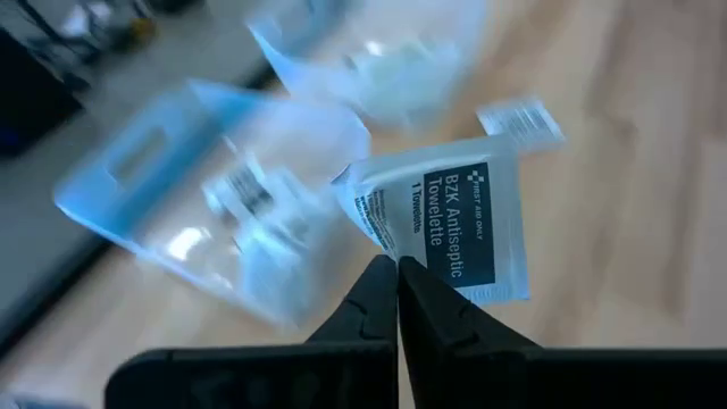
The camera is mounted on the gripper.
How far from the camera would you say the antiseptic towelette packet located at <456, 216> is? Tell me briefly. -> Roughly 11.2 centimeters from the viewpoint.
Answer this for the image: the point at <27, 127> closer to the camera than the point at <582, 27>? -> No
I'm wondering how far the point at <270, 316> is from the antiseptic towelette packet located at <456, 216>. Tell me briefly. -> Just about 18.4 centimeters.
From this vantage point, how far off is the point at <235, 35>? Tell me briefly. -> Around 226.0 centimeters.
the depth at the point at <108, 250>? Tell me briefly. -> Maybe 32.5 centimeters.
